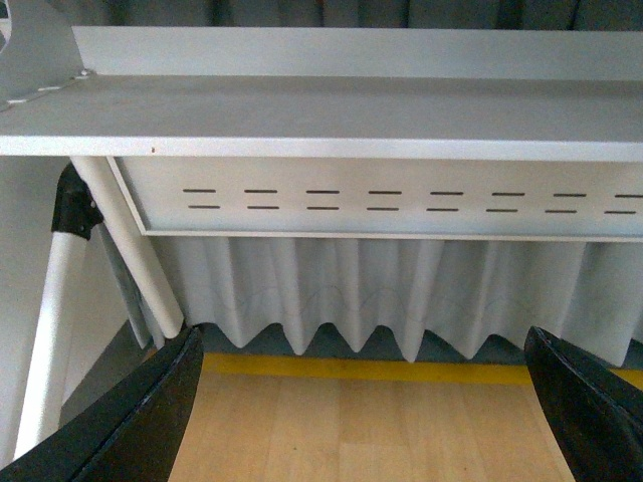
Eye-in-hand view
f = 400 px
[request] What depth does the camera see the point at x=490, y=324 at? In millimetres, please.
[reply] 757 mm.
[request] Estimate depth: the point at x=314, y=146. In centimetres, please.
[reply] 36.2 cm.
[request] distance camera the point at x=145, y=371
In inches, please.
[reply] 3.2 in.
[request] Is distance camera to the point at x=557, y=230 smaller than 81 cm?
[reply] Yes.
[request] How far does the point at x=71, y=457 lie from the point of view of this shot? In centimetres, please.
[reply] 6.1 cm.
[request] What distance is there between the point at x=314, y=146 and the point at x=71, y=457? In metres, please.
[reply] 0.327 m.
